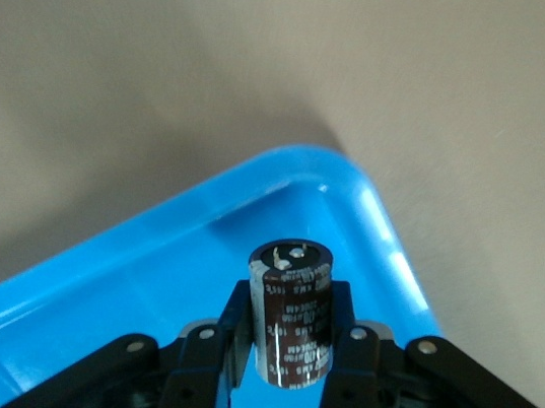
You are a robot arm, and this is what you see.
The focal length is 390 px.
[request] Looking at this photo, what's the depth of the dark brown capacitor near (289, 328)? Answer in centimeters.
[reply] 13.0 centimeters.
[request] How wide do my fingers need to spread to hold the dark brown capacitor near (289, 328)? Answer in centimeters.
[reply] 2.7 centimeters.
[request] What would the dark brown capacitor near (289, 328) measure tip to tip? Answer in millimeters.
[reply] 51 millimeters.
